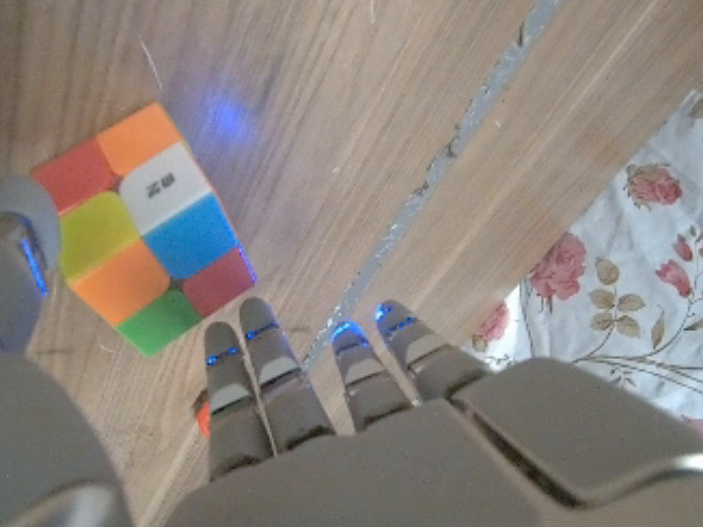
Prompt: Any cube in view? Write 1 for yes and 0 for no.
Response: 1

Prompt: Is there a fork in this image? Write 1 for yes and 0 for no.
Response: 0

